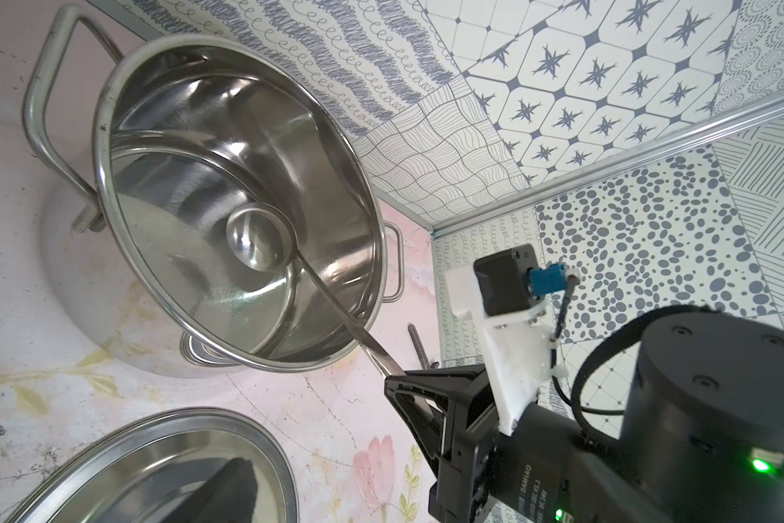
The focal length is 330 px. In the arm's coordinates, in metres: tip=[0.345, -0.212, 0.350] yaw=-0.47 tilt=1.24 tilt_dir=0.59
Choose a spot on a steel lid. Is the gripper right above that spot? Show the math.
Steel lid: at (111, 493)
Going straight down, the gripper lands at: (74, 481)
Gap right in the picture ≈ 0.026 m
Gap up in the picture ≈ -0.008 m
Picture right, in the arm's axes = (cos(yaw), sin(yaw)) = (cos(-0.47), sin(-0.47)) = (0.892, -0.453)
Picture up, in the arm's axes = (-sin(yaw), cos(yaw)) = (0.453, 0.892)
Move = gap right · picture right + gap up · picture up = 0.026 · (0.892, -0.453) + (-0.008) · (0.453, 0.892) = (0.020, -0.019) m
New position = tip + move = (0.345, -0.212) + (0.020, -0.019) = (0.365, -0.231) m
Length of the move = √(0.020² + (-0.019)²) = 0.028 m
Lined up (within 0.02 m)? 0.028 ≥ 0.02, so no
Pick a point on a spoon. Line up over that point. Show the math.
Spoon: at (262, 236)
Going straight down, the gripper lands at: (74, 481)
Gap right in the picture ≈ 0.051 m
Gap up in the picture ≈ 0.211 m
Picture right, in the arm's axes = (cos(yaw), sin(yaw)) = (cos(-0.47), sin(-0.47)) = (0.892, -0.453)
Picture up, in the arm's axes = (-sin(yaw), cos(yaw)) = (0.453, 0.892)
Move = gap right · picture right + gap up · picture up = 0.051 · (0.892, -0.453) + 0.211 · (0.453, 0.892) = (0.141, 0.165) m
New position = tip + move = (0.345, -0.212) + (0.141, 0.165) = (0.486, -0.047) m
Length of the move = √(0.141² + 0.165²) = 0.217 m
Lined up already (within 0.02 m)? 0.217 ≥ 0.02, so no
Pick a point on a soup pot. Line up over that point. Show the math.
Soup pot: at (213, 136)
Going straight down, the gripper lands at: (74, 481)
Gap right in the picture ≈ -0.012 m (as if seen from straight overhead; perspective puts the point's pixel right of the landing spot)
Gap up in the picture ≈ 0.320 m
Picture right, in the arm's axes = (cos(yaw), sin(yaw)) = (cos(-0.47), sin(-0.47)) = (0.892, -0.453)
Picture up, in the arm's axes = (-sin(yaw), cos(yaw)) = (0.453, 0.892)
Move = gap right · picture right + gap up · picture up = -0.012 · (0.892, -0.453) + 0.320 · (0.453, 0.892) = (0.134, 0.291) m
New position = tip + move = (0.345, -0.212) + (0.134, 0.291) = (0.479, 0.079) m
Length of the move = √(0.134² + 0.291²) = 0.320 m
Lined up already (within 0.02 m)? 0.320 ≥ 0.02, so no
